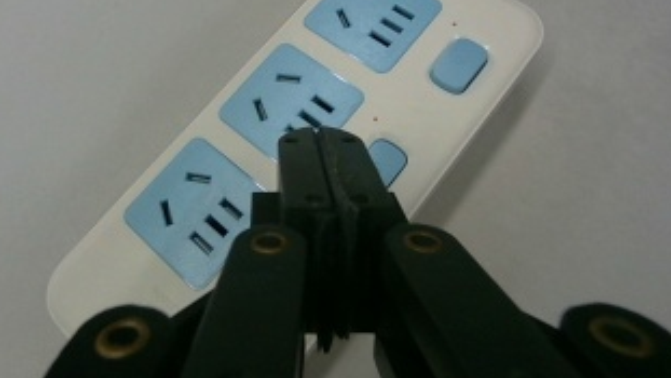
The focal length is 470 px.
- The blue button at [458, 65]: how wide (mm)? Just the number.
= 12
